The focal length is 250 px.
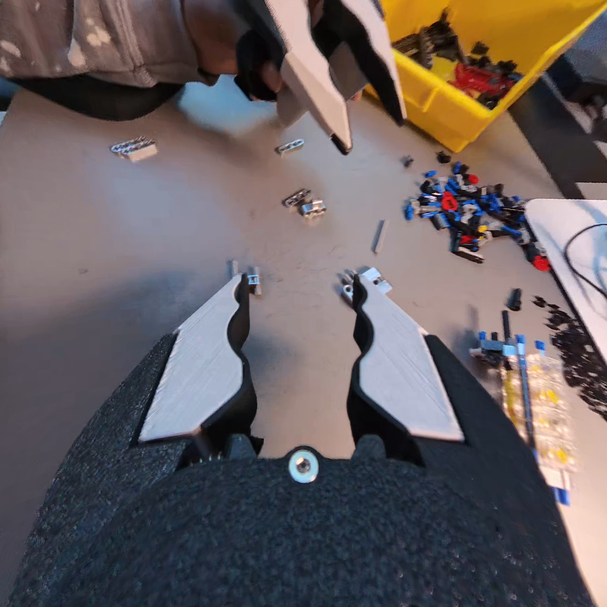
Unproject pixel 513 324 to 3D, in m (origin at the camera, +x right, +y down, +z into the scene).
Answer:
(0.182, 0.019, 0.221)

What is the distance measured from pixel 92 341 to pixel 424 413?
0.657 feet

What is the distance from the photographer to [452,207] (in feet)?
0.862

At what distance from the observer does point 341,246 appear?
228 millimetres

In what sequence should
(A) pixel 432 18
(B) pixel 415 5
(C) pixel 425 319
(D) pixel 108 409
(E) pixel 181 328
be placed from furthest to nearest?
(A) pixel 432 18
(B) pixel 415 5
(C) pixel 425 319
(E) pixel 181 328
(D) pixel 108 409

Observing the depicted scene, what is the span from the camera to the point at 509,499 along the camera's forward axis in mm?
51

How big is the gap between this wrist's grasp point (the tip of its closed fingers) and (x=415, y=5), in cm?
47.7

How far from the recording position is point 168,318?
18.2 cm

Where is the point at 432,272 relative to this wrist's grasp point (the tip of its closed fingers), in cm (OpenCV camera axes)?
(11.7, -1.3, 7.9)

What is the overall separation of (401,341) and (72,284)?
0.221 metres

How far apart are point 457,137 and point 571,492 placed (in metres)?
0.334

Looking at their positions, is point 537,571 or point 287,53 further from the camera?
point 287,53

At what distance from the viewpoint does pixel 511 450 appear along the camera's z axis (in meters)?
0.059

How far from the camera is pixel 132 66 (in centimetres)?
22.3

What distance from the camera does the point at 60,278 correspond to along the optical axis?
0.182 metres

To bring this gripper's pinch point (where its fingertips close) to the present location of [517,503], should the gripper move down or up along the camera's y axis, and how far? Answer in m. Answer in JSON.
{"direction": "down", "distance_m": 0.054}

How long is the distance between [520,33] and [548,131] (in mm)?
163

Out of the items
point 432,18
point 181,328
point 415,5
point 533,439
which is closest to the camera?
point 181,328

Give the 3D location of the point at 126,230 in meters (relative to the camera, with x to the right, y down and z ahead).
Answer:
(-0.142, -0.059, 0.205)

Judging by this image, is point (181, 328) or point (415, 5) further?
point (415, 5)

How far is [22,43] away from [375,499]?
388 millimetres

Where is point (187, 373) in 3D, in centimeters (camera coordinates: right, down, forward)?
(-3.5, 2.1, 7.7)

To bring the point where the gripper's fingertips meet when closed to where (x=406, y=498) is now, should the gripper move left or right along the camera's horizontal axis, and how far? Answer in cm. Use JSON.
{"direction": "right", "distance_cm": 1.9}

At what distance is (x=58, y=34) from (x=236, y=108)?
14.7 cm

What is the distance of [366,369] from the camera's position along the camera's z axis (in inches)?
3.10

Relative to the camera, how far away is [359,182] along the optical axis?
10.35 inches

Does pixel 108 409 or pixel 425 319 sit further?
pixel 425 319
